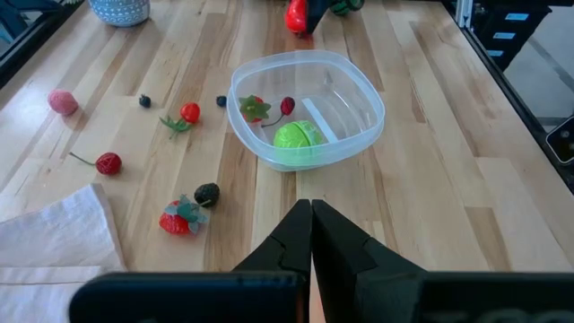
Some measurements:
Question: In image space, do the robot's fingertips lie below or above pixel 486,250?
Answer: above

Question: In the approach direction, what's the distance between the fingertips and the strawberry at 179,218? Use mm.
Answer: 143

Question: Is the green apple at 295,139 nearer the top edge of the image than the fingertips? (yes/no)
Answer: yes

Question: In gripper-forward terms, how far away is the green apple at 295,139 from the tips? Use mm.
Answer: 194

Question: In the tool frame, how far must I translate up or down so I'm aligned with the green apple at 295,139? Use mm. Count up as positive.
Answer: -23

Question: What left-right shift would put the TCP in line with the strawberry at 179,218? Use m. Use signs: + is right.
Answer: -0.114

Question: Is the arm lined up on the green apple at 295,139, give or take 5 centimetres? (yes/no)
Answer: yes

